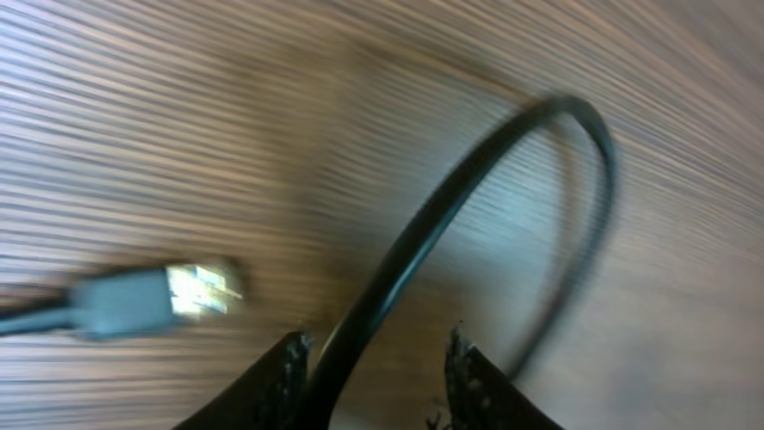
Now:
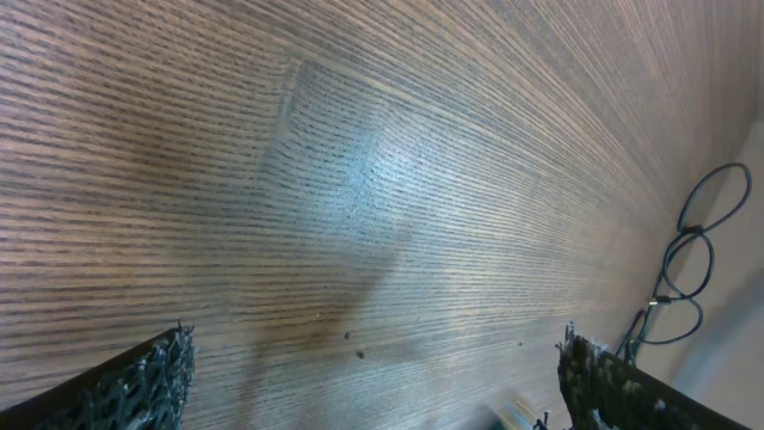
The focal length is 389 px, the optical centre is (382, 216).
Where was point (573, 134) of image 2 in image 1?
[735, 132]
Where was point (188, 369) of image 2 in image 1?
on the gripper
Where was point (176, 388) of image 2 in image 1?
on the gripper
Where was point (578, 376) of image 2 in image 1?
on the gripper
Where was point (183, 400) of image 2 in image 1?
on the gripper
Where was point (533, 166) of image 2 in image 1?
[671, 175]
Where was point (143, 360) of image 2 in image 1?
on the gripper
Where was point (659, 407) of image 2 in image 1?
on the gripper
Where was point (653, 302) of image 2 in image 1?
out of view
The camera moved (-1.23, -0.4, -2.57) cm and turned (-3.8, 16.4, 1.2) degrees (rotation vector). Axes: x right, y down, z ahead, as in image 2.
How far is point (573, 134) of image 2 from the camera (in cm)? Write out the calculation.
Match in image 1: (735, 132)
Lens distortion: small
Without the rotation = (735, 132) rotated by (3.8, -16.4, -1.2) degrees = (572, 117)
Shift in y = 117 - 134 = -17 px
Pixels from centre = 117 - 216 = -99 px
Depth = (focal length * move down - pixels from centre * move ahead) / shift = (389 * (-0.4) - (-99) * (-2.57)) / (-17) = (-155.6 - 254.43) / (-17) = -410.03 / (-17) = 24.1 cm
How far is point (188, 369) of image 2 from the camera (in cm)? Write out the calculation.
Match in image 1: it moves with the camera, so can't triangulate
Depth by eye ≈ 9.4 cm
